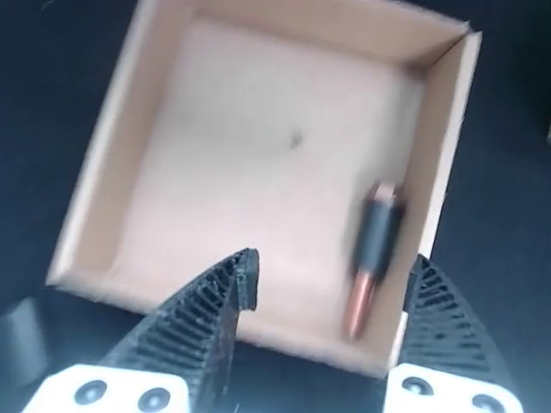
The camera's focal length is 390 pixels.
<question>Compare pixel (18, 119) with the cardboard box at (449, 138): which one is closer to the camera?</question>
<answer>the cardboard box at (449, 138)</answer>
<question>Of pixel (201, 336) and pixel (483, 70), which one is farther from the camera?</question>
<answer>pixel (483, 70)</answer>
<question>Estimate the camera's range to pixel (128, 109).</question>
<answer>approx. 176 mm</answer>
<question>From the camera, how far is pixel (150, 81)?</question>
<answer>approx. 189 mm</answer>
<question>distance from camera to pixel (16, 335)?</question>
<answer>approx. 185 mm</answer>
